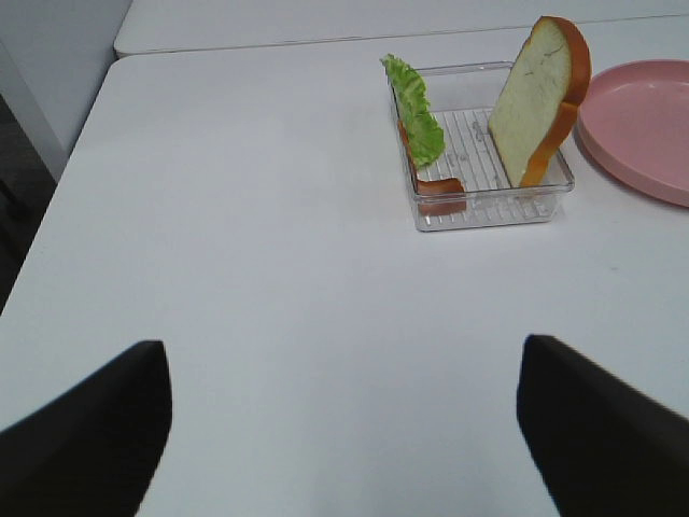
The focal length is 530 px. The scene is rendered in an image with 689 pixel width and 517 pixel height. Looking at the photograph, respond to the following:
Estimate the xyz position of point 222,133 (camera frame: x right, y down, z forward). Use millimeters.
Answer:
(-131, -112, 581)

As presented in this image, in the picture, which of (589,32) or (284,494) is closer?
(284,494)

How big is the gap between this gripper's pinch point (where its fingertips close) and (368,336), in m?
0.291

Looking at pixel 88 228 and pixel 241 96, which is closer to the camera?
pixel 88 228

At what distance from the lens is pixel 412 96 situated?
1.621 feet

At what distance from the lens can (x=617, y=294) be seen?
1.388 feet

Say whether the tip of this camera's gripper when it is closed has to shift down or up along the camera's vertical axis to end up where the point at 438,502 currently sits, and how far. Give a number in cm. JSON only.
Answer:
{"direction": "down", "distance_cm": 13.2}

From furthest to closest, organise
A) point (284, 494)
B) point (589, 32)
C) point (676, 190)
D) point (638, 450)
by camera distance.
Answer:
1. point (589, 32)
2. point (676, 190)
3. point (284, 494)
4. point (638, 450)

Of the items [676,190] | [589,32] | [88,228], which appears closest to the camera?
[676,190]

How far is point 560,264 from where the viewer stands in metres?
0.446

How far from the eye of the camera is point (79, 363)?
0.403 meters

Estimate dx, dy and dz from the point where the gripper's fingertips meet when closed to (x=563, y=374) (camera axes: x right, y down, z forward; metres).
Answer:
(0.041, -0.006, -0.021)

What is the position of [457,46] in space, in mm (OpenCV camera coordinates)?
(145, -238, 676)

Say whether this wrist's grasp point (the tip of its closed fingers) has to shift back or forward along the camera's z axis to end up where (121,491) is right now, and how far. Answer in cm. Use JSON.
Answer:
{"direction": "back", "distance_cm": 2.4}

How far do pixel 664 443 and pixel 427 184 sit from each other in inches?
17.39

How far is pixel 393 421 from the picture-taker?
1.191ft

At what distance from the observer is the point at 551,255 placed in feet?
1.483

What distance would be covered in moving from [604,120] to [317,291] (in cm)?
35.5

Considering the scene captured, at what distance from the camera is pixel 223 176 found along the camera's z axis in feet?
1.756

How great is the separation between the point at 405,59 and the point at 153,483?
53.0 centimetres

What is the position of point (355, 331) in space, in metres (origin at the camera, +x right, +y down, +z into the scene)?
(0.010, 0.074, 0.411)

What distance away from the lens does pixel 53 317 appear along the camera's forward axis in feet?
1.417

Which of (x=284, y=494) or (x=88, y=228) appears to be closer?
(x=284, y=494)

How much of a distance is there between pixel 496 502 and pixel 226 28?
652 mm

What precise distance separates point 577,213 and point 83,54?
0.576 meters

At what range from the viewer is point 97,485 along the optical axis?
8.8 cm

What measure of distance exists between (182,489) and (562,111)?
390 mm
